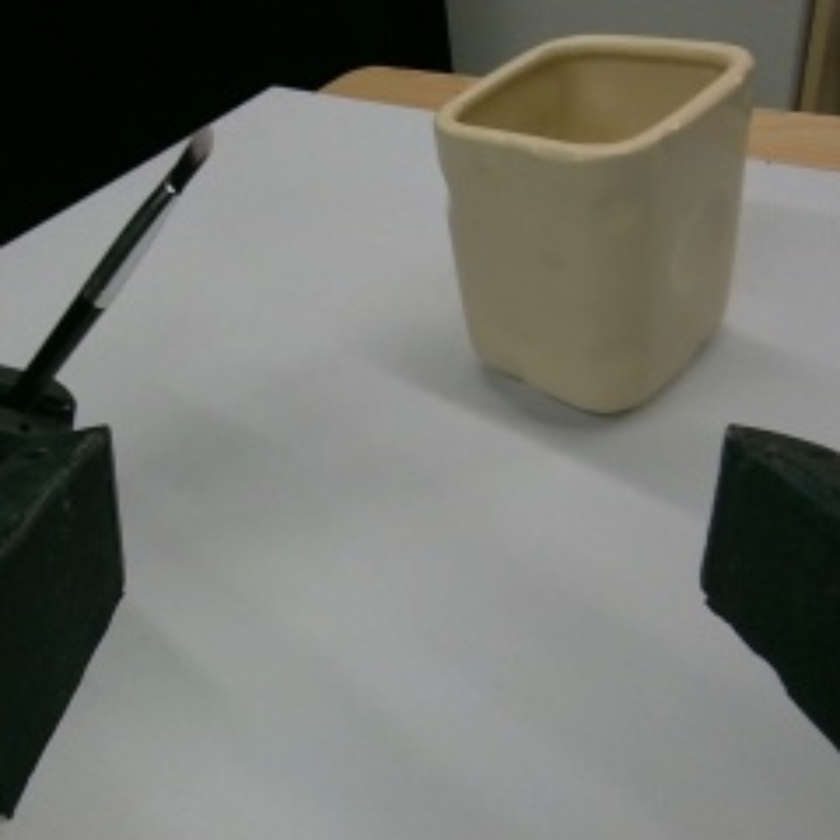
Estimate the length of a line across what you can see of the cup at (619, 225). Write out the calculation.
Physical size ~ 9.7 cm
Endpoints: (450, 214), (736, 233)
Size in pixels = sqrt((736 - 450)**2 + (233 - 214)**2) = 287 px
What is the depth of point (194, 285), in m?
0.431
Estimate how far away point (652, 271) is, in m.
0.235
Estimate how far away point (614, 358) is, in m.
0.254
